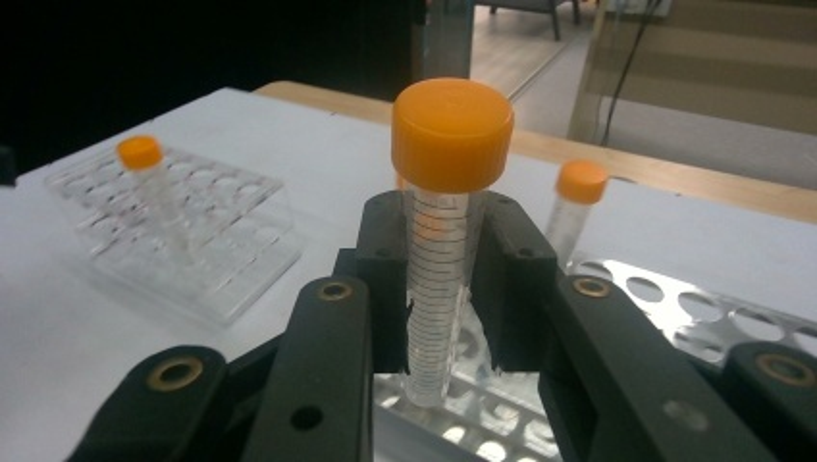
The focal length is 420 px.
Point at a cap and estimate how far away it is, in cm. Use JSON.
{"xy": [139, 151], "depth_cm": 22.6}
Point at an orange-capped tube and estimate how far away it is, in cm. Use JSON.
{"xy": [451, 118], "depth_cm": 6.2}
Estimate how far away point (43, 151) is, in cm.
72.2
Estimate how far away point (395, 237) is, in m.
0.079
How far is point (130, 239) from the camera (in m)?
0.305
